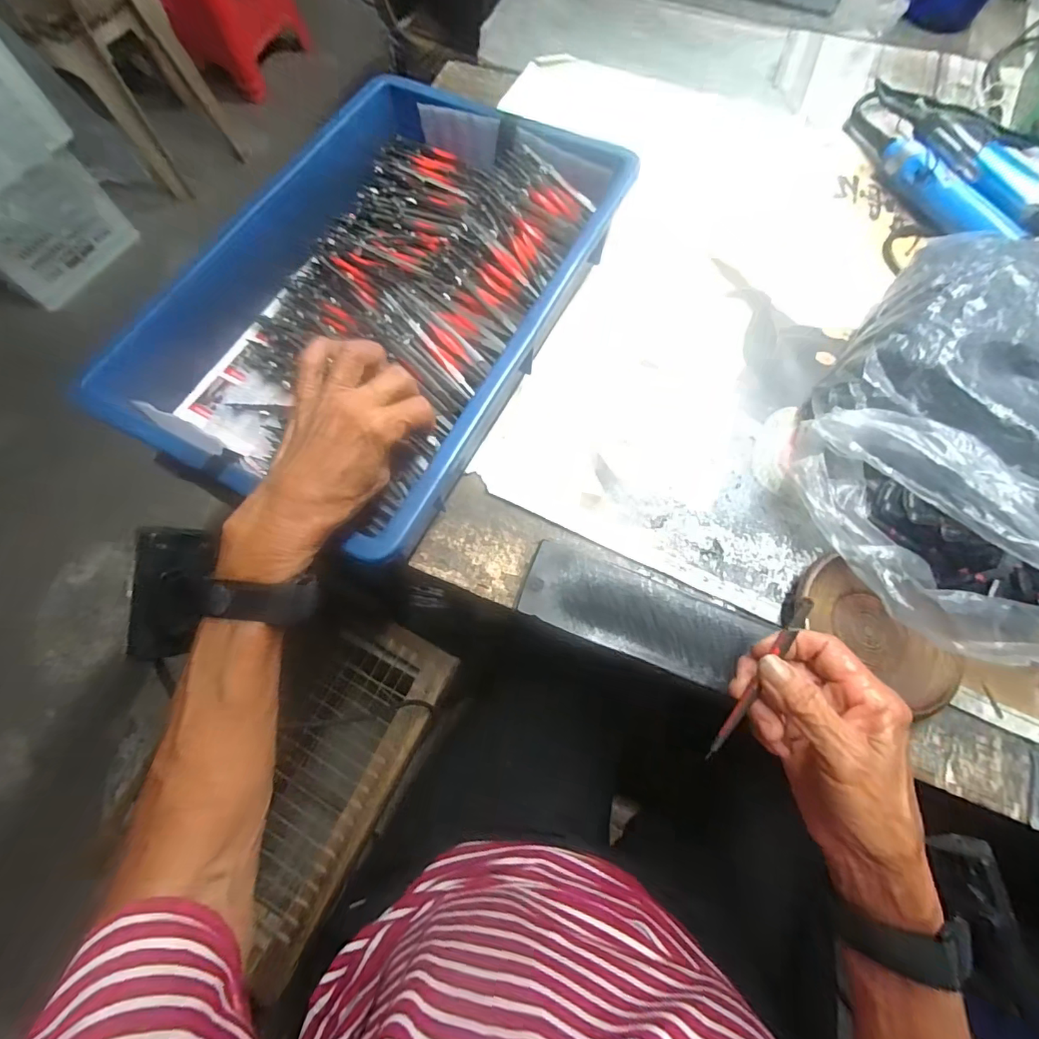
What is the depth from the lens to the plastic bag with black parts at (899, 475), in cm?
36.2
